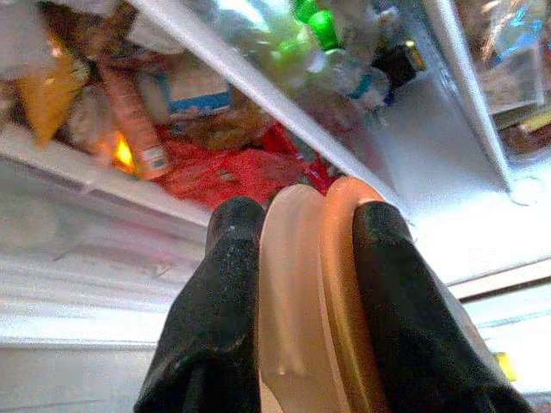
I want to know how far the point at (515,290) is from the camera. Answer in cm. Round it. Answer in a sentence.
From where the picture was taken, the point at (515,290) is about 49 cm away.
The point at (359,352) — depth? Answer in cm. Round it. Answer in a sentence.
Measured from the camera, the point at (359,352) is 7 cm away.
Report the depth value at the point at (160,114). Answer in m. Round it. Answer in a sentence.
Relative to the camera, the point at (160,114) sits at a depth of 0.39 m.
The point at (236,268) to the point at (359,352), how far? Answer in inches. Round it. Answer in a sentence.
The real-world distance between the point at (236,268) and the point at (359,352) is approximately 1 in.
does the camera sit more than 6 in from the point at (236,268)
no
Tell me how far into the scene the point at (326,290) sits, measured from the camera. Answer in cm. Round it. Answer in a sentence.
The point at (326,290) has a depth from the camera of 7 cm.
